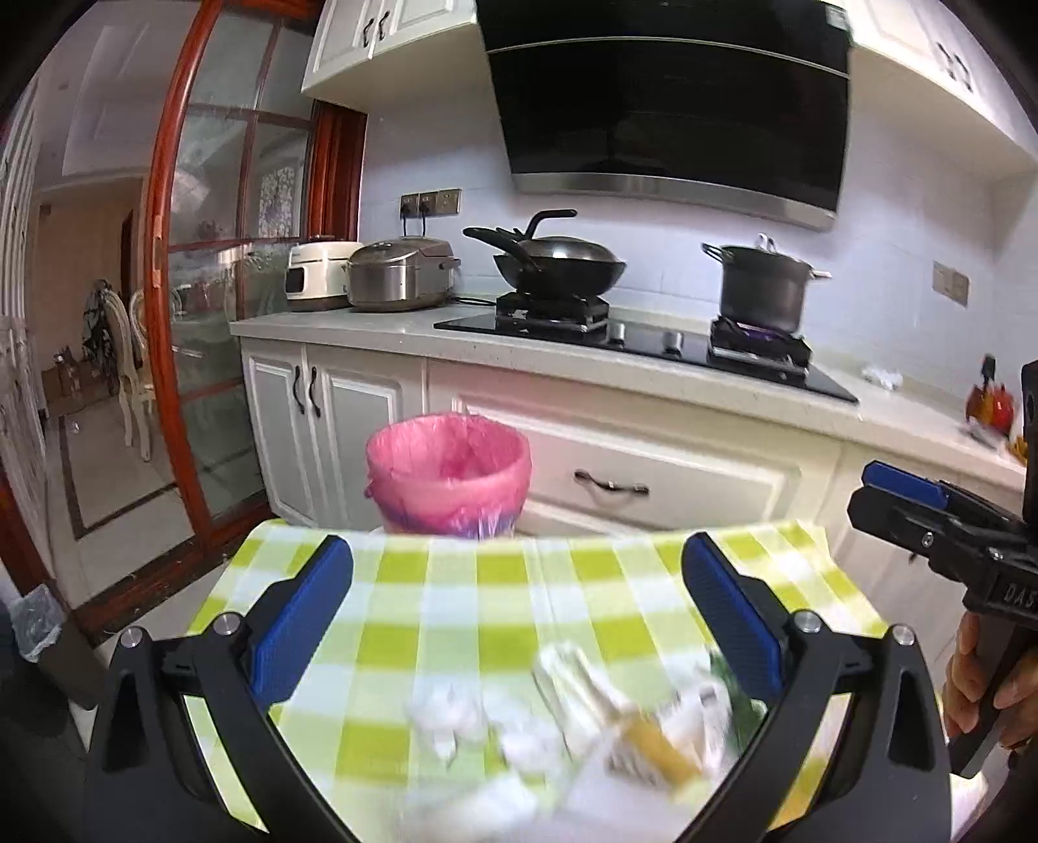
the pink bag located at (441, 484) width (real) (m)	0.22
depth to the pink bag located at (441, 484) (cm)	48
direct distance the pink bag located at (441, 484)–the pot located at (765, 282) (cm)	67
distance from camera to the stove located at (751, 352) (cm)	67
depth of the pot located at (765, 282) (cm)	62
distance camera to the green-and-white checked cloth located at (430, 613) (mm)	367
